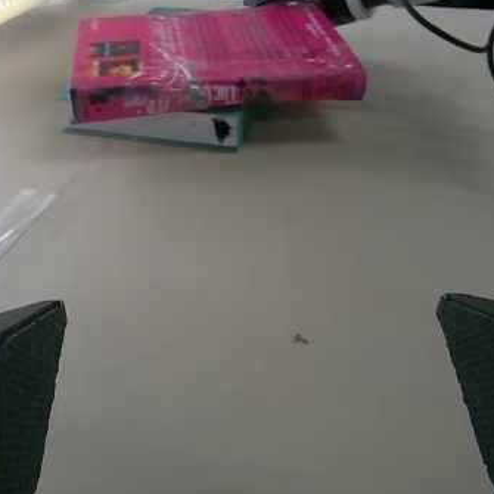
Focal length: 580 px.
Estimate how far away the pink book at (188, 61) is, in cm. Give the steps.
Physical size ≈ 21.1 cm
Edge pixels: (72, 71), (348, 48)
Size in pixels = √((348 - 72)² + (71 - 48)²) = 277 px
Distance = focal length × physical size / size in pixels = 580 × 21.1 / 277 = 44.2 cm
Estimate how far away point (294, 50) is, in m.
0.447
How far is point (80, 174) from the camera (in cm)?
44.2
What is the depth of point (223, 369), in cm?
29.6
